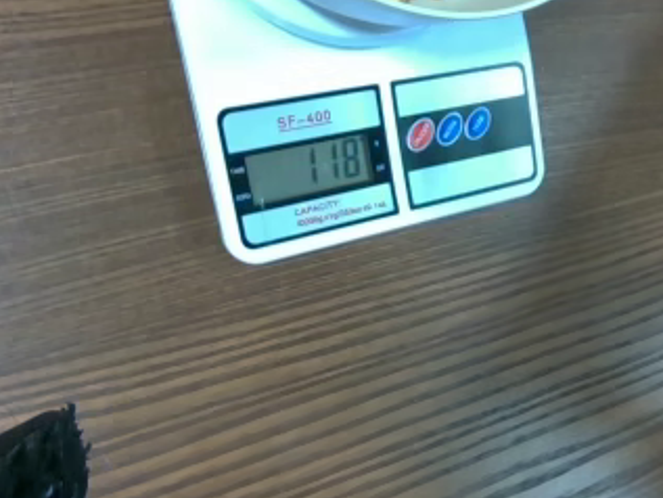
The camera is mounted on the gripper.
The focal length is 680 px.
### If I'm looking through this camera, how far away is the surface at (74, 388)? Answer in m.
About 0.272 meters.

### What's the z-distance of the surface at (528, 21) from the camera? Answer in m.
Its depth is about 0.323 meters.

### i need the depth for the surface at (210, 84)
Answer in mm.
Somewhere near 259 millimeters.

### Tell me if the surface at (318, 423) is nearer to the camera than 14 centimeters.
no

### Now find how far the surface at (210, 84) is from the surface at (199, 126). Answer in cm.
1.6 centimeters

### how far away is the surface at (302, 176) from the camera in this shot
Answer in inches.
Looks like 10.8 inches.

